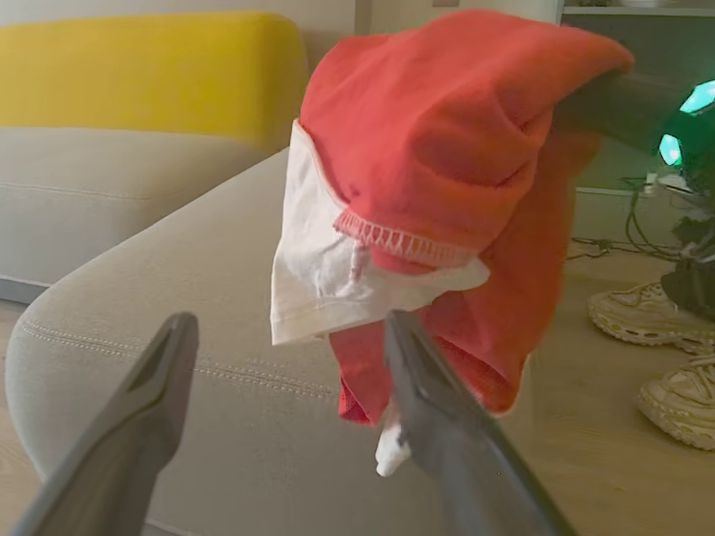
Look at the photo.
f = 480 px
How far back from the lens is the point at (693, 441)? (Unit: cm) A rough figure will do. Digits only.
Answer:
83
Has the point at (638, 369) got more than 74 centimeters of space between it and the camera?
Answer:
yep
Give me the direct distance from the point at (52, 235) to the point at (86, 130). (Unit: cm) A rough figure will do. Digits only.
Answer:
53
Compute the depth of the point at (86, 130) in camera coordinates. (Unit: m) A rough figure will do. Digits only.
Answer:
1.31
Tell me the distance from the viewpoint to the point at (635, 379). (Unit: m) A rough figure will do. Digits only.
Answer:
0.99
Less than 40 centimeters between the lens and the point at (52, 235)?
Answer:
nope
